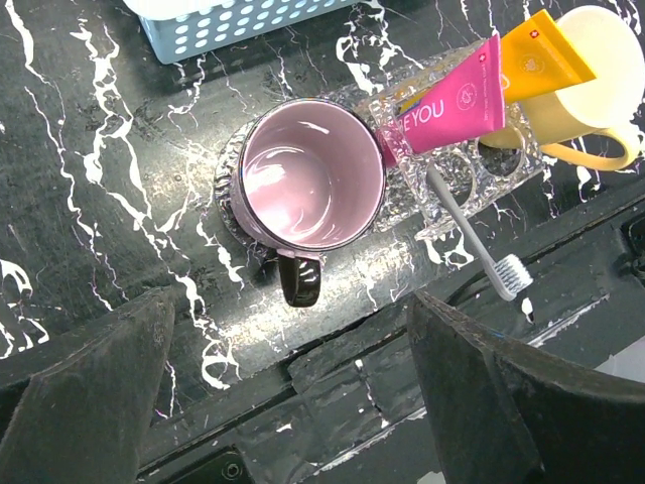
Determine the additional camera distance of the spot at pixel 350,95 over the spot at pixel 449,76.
4.6 inches
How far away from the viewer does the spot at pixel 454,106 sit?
9.3 inches
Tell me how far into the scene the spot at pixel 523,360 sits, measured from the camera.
3.4 inches
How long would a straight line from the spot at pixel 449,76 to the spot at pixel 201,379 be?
10.1 inches
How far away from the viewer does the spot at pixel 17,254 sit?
11.0 inches
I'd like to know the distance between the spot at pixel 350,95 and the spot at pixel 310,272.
6.7 inches
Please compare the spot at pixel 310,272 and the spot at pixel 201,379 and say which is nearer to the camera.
The spot at pixel 310,272
